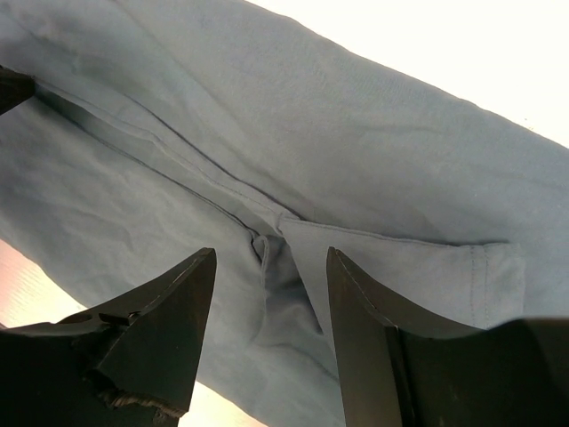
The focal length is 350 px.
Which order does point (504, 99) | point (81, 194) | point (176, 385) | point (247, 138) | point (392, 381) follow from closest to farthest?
point (392, 381), point (176, 385), point (504, 99), point (247, 138), point (81, 194)

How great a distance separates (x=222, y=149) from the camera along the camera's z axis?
8.34 inches

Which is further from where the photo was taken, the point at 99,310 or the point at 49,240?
the point at 49,240

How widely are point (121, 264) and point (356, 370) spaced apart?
0.696 feet

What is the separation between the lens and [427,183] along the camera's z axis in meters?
0.188

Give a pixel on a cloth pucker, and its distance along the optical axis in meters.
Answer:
(281,268), 0.216 meters

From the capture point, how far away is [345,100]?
189 mm

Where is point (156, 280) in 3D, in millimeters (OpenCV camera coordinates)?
(-39, 19, 104)

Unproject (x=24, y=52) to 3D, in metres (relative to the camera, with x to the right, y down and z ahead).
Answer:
(-0.178, -0.114, 0.236)

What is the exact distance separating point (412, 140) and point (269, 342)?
6.19 inches

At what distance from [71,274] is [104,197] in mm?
72

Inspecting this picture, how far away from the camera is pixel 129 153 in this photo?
0.230 metres

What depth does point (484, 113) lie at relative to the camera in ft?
0.569

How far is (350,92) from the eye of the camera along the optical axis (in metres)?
0.188

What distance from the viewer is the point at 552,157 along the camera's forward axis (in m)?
0.170

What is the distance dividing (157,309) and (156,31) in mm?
187

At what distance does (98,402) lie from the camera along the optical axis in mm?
63

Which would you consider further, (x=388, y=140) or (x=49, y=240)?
(x=49, y=240)
